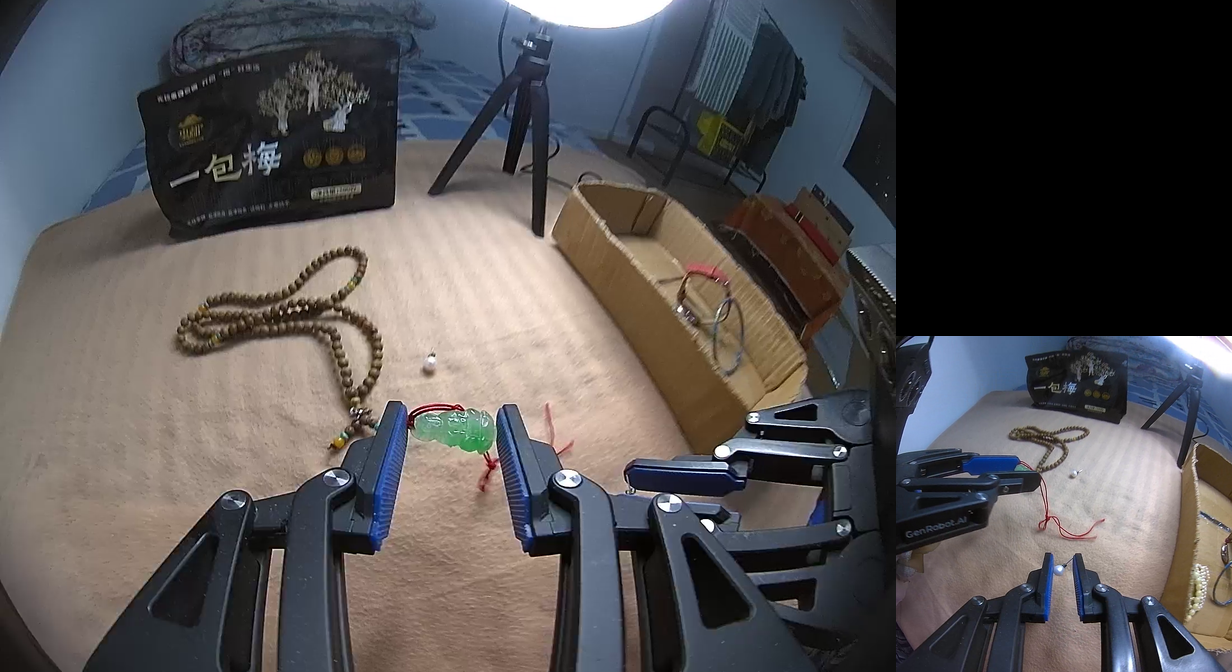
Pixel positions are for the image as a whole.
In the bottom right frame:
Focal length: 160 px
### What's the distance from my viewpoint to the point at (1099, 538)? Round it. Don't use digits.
Seventeen centimetres

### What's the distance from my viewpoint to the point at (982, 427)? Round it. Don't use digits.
Thirty-four centimetres

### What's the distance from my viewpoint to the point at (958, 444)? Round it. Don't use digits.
Thirty-one centimetres

